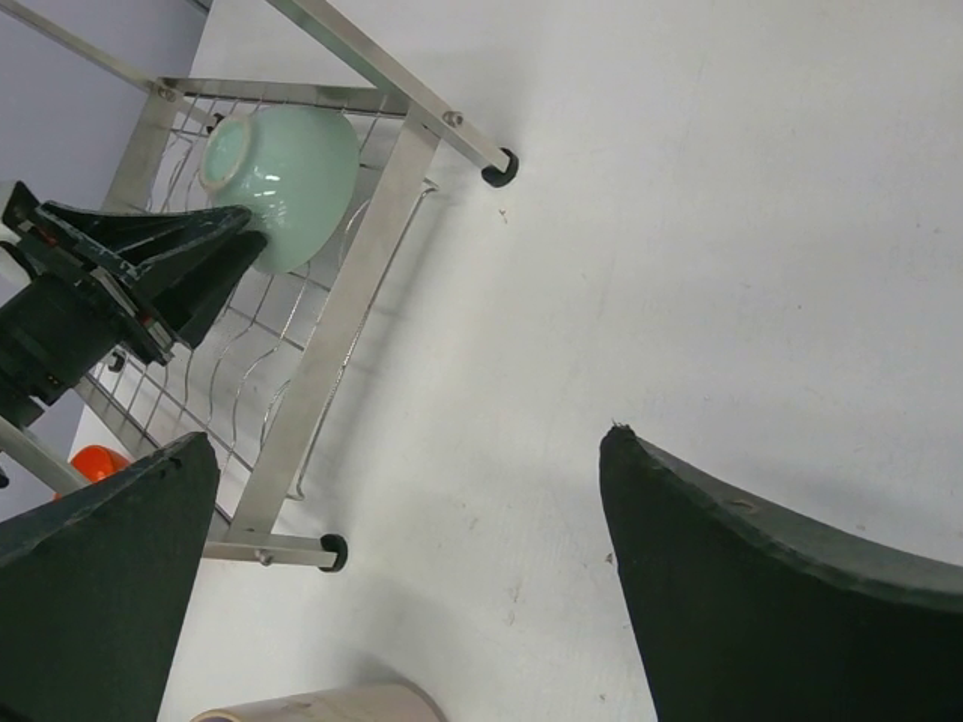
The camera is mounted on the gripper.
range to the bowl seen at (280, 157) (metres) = 0.362
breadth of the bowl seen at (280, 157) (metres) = 0.081
